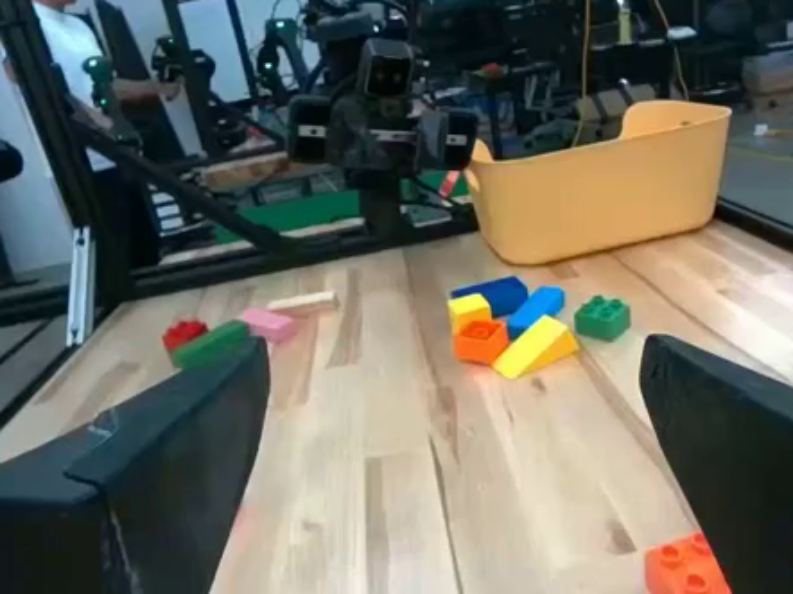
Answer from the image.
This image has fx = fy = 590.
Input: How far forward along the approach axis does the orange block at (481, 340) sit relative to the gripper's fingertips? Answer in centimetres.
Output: 31.3 cm
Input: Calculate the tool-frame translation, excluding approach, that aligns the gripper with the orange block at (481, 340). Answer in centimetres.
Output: Right by 4.2 cm and down by 15.8 cm
